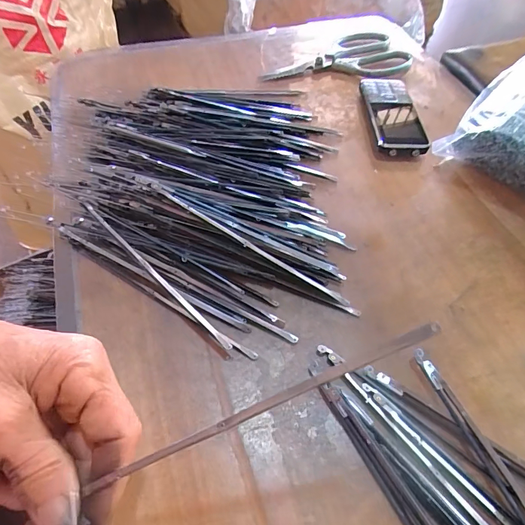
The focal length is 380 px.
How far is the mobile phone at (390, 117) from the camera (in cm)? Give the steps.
Edges: (390, 79), (411, 156)
Real size parallel to the image plane ≈ 8.8 cm
Size in the image = sqrt((411 - 390)^2 + (156 - 79)^2) = 80 px
Depth = focal length * real size / size in the image = 380 * 8.8 / 80 = 41.8 cm
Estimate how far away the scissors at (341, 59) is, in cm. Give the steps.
Edges: (260, 76), (405, 72)
Real size parallel to the image plane ≈ 18.5 cm
Size in the image = sqrt((405 - 260)^2 + (76 - 72)^2) = 145 px
Depth = focal length * real size / size in the image = 380 * 18.5 / 145 = 48.5 cm
